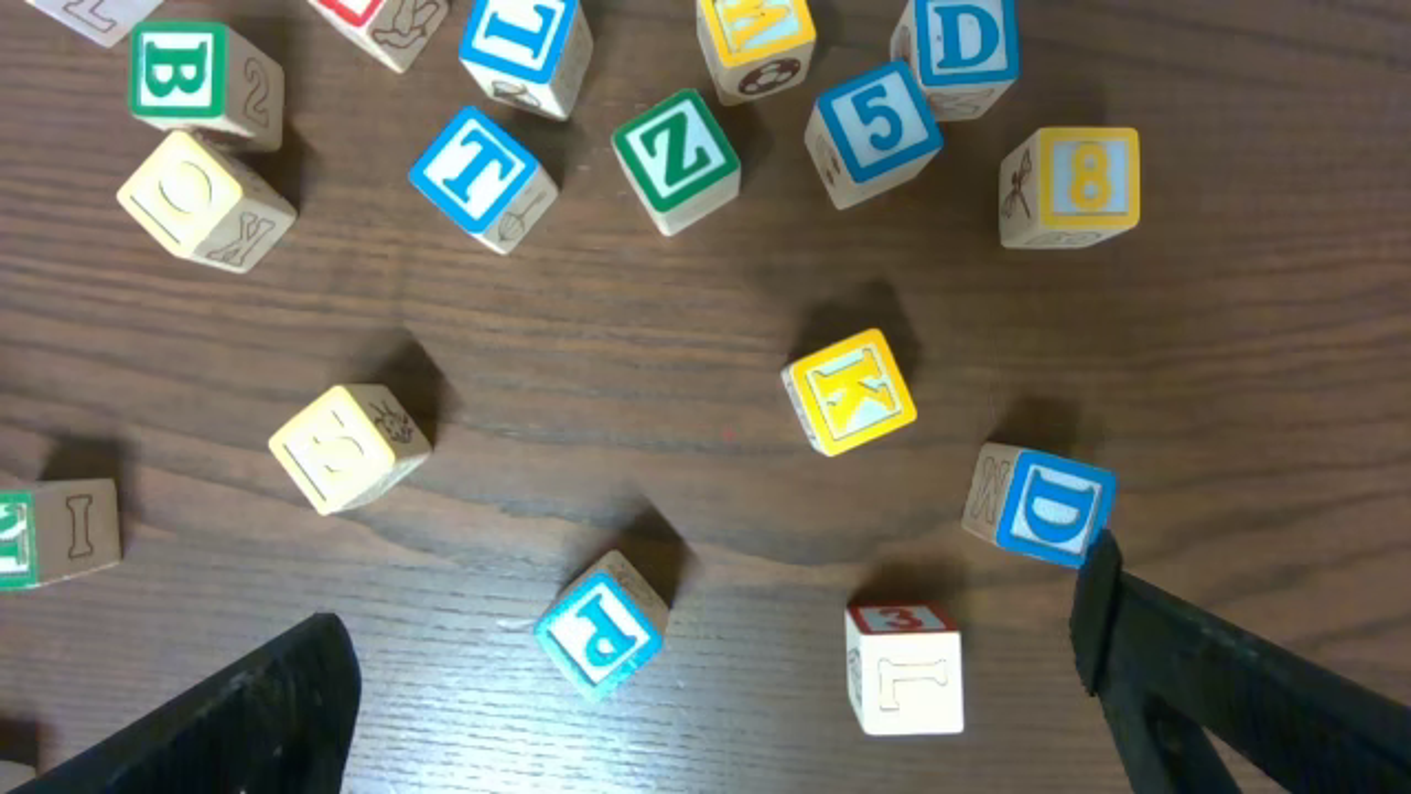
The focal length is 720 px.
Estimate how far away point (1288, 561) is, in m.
0.24
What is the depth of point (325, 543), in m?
0.25
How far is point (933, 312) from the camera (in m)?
0.24
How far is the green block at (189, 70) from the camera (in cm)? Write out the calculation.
Physical span ≈ 3.0 cm
Edges: (131, 70), (225, 70)
Span in the image = 225 - 131 = 94 px
Depth = focal length × physical span / span in the image = 720 × 3.0 / 94 = 23.0 cm
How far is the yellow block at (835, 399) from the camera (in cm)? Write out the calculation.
Physical span ≈ 3.3 cm
Edges: (798, 416), (899, 372)
Span in the image = √((899 - 798)² + (416 - 372)²) = 110 px
Depth = focal length × physical span / span in the image = 720 × 3.3 / 110 = 21.6 cm
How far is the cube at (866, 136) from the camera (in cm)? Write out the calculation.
Physical span ≈ 3.7 cm
Edges: (814, 160), (926, 109)
Span in the image = √((926 - 814)² + (160 - 109)²) = 123 px
Depth = focal length × physical span / span in the image = 720 × 3.7 / 123 = 21.7 cm
